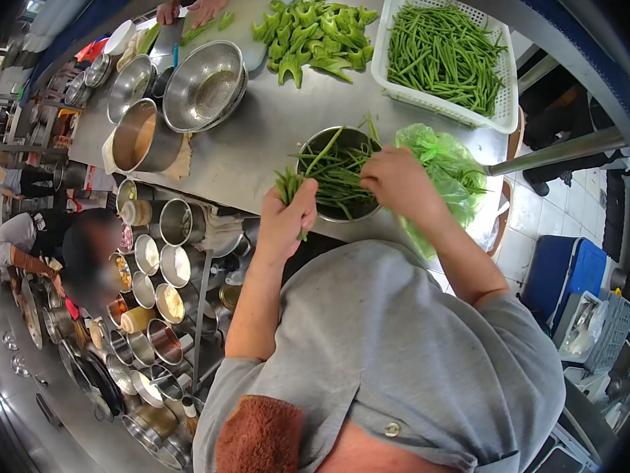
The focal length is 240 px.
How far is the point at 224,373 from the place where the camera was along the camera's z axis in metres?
0.299

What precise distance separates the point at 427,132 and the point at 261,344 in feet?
1.588

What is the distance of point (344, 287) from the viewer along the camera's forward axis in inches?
11.95

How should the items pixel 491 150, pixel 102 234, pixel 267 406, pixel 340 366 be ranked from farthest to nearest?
pixel 102 234, pixel 491 150, pixel 340 366, pixel 267 406

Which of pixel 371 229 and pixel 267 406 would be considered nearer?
pixel 267 406

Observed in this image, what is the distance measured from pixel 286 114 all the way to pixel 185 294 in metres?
0.557

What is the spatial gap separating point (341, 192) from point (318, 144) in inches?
3.96

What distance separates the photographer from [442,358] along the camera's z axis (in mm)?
170

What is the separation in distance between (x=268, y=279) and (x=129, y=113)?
0.587m

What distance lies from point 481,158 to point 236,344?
59.3cm

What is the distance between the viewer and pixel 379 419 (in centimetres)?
13.9

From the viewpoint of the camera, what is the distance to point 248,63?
471 millimetres

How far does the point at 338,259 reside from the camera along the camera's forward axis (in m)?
0.370

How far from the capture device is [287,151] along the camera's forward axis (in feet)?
1.615

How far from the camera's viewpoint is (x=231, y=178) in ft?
1.700

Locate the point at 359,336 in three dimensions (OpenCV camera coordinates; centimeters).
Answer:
(4.3, 9.5, 21.5)

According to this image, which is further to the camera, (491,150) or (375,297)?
(491,150)

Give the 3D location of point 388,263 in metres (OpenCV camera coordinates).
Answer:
(0.106, 0.039, 0.339)

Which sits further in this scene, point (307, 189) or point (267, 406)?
point (307, 189)

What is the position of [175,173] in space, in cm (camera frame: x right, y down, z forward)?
(-35.8, -16.3, 53.1)

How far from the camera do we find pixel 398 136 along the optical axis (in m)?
0.407

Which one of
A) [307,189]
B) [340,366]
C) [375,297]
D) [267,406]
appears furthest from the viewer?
[307,189]

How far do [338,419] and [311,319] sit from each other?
5.75 inches
